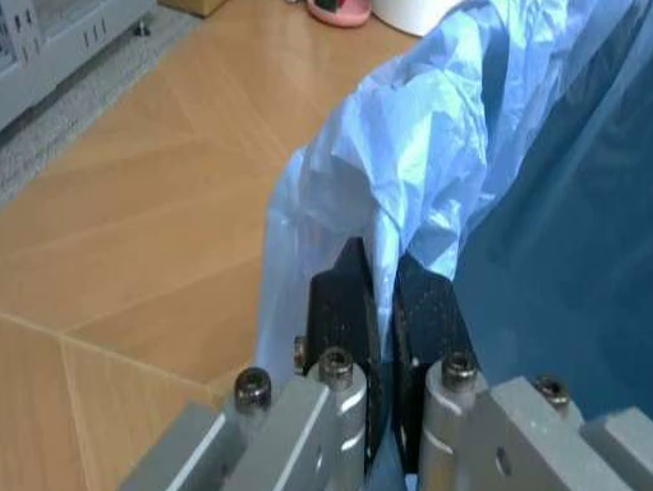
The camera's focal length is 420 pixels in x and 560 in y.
1. Which of the spot at pixel (3, 169) or the spot at pixel (207, 345) is the shorter distance from the camera?
the spot at pixel (207, 345)
2. From the camera's point of view, which is nearer: the spot at pixel (27, 45) or the spot at pixel (199, 12)?
the spot at pixel (27, 45)
3. distance from camera to the spot at pixel (40, 333)?
51.5 centimeters
4. Which is closer to where the photo was taken from, the spot at pixel (40, 209) or the spot at pixel (366, 17)?
the spot at pixel (40, 209)
